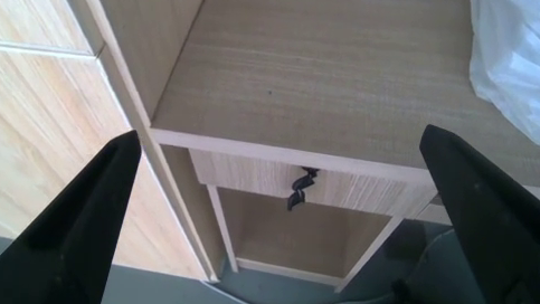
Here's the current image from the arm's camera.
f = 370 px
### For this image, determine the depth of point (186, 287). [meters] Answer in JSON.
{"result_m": 0.981}

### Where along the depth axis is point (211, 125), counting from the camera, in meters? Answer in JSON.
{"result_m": 0.383}

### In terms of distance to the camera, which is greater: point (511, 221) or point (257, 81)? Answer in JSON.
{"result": "point (257, 81)"}

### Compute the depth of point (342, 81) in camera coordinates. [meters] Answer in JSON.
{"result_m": 0.421}

